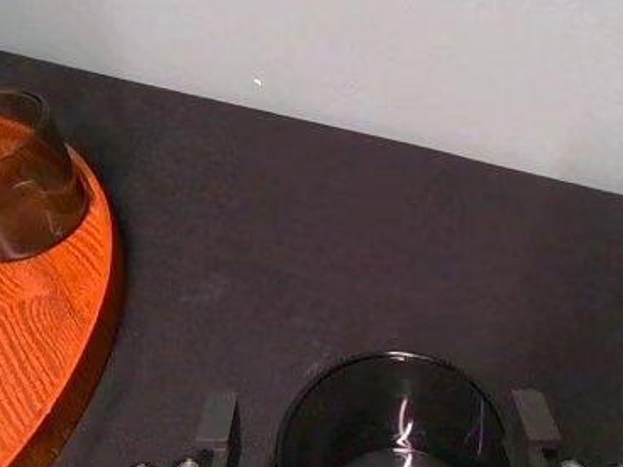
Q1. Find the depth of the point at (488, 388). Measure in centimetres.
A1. The camera is 25.7 cm from the point at (488, 388).

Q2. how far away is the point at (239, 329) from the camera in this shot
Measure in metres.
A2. The camera is 0.293 m from the point at (239, 329).

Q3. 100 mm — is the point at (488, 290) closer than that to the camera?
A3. No.

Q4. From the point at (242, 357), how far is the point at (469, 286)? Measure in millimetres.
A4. Roughly 103 mm in a straight line.

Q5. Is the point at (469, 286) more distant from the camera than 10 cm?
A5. Yes.

